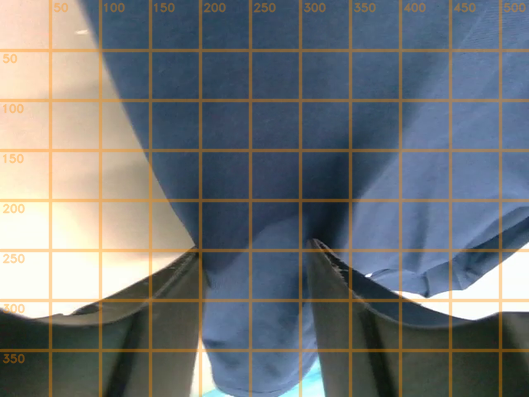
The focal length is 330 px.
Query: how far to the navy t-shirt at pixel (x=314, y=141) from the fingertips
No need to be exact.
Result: Approximately 58 mm.
